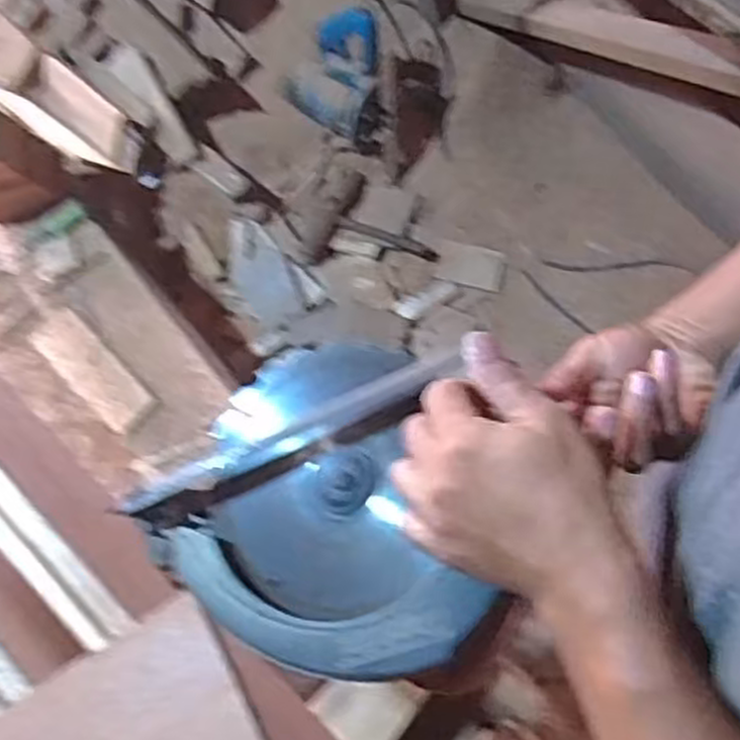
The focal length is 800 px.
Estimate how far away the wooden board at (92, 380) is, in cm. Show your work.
Edge pixels: (40, 311), (145, 421)
Actual size ≈ 23.2 cm
Apparent size = √((145 - 40)² + (421 - 311)²) = 152 px
Depth = focal length × actual size / apparent size = 800 × 23.2 / 152 = 122.1 cm
